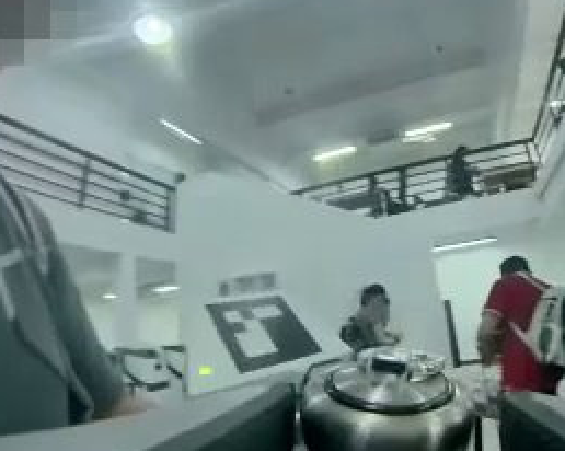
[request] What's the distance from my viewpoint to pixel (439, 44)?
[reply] 473.0 cm, roughly.
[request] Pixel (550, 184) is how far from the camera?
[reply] 334.5 cm or so.
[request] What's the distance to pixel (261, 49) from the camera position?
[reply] The camera is 508.8 cm from pixel (261, 49).
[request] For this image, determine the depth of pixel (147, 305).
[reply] I'd estimate 574.7 cm.
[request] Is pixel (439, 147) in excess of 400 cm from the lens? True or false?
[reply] true
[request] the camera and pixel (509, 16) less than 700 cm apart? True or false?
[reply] true
